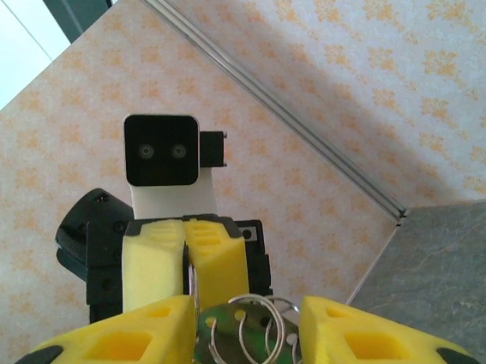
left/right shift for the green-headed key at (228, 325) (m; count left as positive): 0.006
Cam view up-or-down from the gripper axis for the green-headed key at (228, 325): down
